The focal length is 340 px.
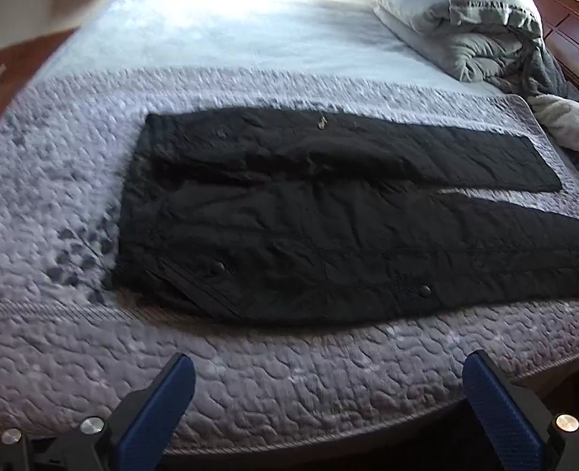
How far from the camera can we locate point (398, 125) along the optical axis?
2.178 ft

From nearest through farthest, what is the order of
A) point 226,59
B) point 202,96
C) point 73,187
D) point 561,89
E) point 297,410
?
1. point 297,410
2. point 73,187
3. point 202,96
4. point 226,59
5. point 561,89

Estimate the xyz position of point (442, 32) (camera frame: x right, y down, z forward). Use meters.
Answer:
(0.506, -0.725, 0.925)

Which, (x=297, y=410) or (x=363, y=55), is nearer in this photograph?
(x=297, y=410)

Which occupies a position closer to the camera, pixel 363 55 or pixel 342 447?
pixel 342 447

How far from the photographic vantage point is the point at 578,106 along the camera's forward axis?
0.757 m

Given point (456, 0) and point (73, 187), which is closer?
point (73, 187)

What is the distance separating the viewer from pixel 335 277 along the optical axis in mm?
408

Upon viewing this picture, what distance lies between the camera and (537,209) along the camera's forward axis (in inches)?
23.21

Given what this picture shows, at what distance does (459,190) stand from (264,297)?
0.432 metres

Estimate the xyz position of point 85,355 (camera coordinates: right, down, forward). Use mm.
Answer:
(-231, 126, 304)

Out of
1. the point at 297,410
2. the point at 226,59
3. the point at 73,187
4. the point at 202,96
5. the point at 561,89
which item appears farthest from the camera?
the point at 561,89

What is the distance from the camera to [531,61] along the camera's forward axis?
0.905 meters

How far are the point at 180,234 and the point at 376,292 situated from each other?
0.830ft

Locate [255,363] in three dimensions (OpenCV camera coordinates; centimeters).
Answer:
(-3.9, 13.7, 34.1)

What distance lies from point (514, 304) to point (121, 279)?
1.886ft

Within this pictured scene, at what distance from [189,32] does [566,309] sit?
1.209 metres

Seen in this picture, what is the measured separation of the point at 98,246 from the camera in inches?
15.07

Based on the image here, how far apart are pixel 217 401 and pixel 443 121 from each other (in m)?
0.783

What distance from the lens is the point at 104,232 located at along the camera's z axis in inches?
15.57

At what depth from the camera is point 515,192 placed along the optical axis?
2.017 ft

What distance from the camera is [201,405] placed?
301 millimetres

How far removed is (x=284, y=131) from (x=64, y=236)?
15.58 inches
